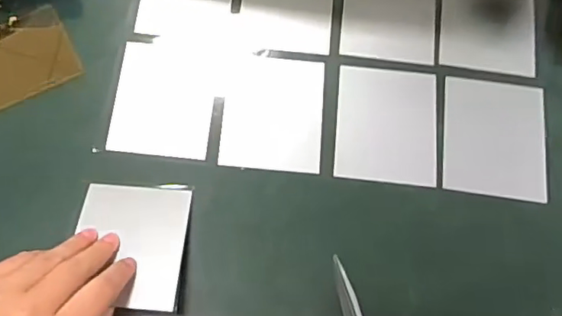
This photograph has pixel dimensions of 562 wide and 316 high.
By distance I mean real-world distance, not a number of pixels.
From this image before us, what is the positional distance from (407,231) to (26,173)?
0.298 meters

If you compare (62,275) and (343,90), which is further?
(343,90)

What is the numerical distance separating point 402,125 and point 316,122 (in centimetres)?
7.2

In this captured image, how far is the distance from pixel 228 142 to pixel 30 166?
15.8cm

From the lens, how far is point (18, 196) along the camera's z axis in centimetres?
40.5

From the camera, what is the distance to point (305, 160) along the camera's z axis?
434 millimetres

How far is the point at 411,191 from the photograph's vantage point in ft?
1.388

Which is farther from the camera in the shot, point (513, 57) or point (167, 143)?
point (513, 57)

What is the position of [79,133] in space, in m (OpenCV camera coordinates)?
(-0.164, -0.020, 0.432)

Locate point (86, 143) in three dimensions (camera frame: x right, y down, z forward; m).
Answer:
(-0.156, -0.012, 0.427)

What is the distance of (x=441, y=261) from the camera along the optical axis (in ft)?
1.355

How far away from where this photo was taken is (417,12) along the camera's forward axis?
49.2cm

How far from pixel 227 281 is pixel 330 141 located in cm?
13.7

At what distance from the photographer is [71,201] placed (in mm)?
403

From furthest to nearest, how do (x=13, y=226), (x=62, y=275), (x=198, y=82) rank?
1. (x=198, y=82)
2. (x=13, y=226)
3. (x=62, y=275)

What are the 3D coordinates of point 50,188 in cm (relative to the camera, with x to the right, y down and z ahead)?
(-17.8, 2.3, 40.9)

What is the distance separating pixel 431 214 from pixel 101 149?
260 mm

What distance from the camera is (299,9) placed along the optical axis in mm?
485

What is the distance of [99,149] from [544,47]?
0.382 meters

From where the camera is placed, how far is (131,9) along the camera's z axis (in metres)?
0.470

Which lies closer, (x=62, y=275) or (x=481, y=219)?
(x=62, y=275)

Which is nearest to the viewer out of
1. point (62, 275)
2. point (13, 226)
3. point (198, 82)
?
point (62, 275)

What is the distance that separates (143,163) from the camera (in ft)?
1.388
